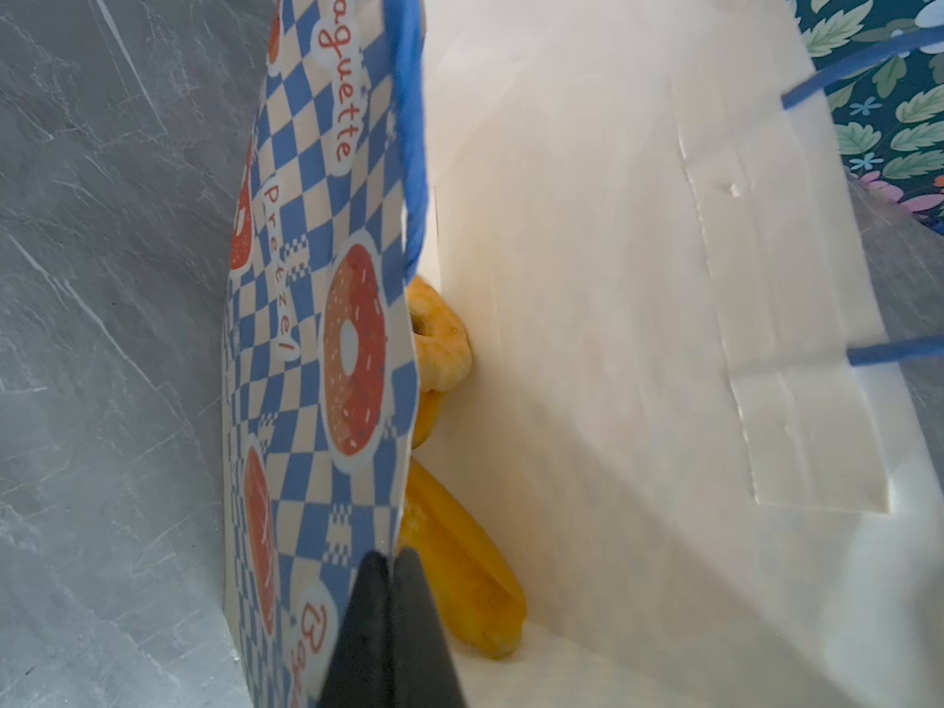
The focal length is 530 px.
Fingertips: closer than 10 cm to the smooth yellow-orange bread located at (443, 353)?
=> no
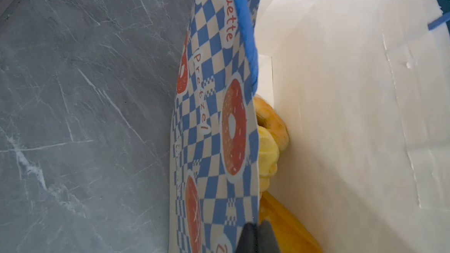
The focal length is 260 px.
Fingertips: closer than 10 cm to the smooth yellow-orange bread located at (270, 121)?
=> no
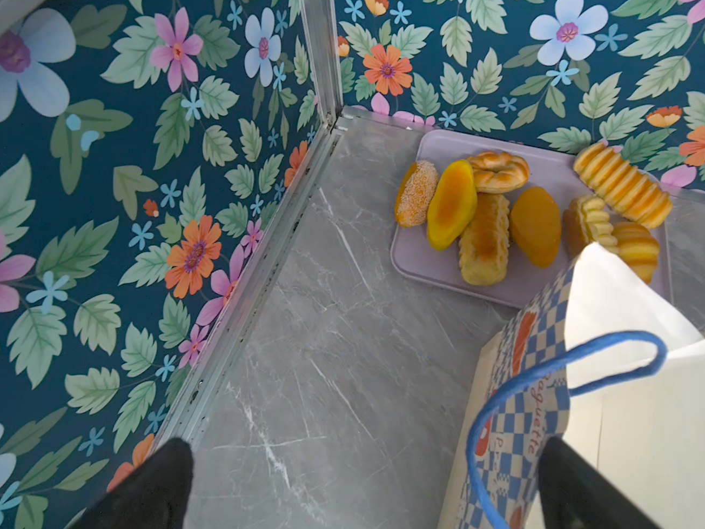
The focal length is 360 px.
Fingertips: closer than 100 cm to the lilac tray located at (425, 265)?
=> yes
